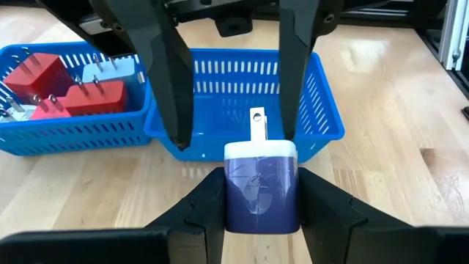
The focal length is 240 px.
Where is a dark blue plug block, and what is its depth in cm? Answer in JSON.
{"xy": [261, 192], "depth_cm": 8.5}
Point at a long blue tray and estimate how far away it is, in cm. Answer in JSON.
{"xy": [322, 110], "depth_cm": 20.9}
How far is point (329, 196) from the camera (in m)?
0.075
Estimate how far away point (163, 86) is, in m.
0.104
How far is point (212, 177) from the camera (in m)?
0.094
